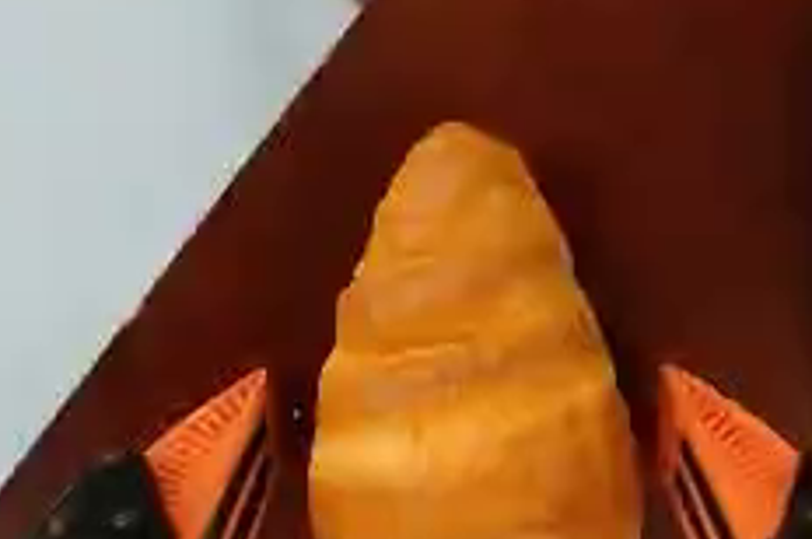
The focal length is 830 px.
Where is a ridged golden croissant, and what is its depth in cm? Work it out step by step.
Position in the image: (477, 509)
Edges: (318, 438), (634, 473)
Apparent size = sqrt((634 - 318)^2 + (473 - 438)^2) = 318 px
True size: about 6.4 cm
Distance from the camera = focal length * true size / apparent size = 830 * 6.4 / 318 = 16.7 cm
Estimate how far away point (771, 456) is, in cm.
15.4
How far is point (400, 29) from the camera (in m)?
0.189
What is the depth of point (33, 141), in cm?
89.7
